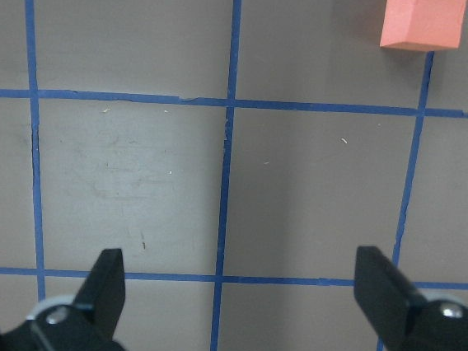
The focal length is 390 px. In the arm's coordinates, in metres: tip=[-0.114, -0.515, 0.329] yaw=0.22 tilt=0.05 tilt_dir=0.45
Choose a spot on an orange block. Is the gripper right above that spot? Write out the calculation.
Orange block: at (424, 10)
Spot straight below the gripper: (214, 142)
Offset right in the image: about 0.219 m
Offset up in the image: about 0.143 m
Image right, in the arm's axes = (cos(yaw), sin(yaw)) = (cos(0.22), sin(0.22)) = (0.976, 0.218)
Image up, in the arm's axes = (-sin(yaw), cos(yaw)) = (-0.218, 0.976)
Move = offset right * image right + offset up * image up = 0.219 * (0.976, 0.218) + 0.143 * (-0.218, 0.976) = (0.183, 0.187) m
Target = tip + move = (-0.114, -0.515) + (0.183, 0.187) = (0.069, -0.328) m
Distance to move = sqrt(0.183^2 + 0.187^2) = 0.262 m
Lined up (within 0.02 m)? 0.262 >= 0.02, so no
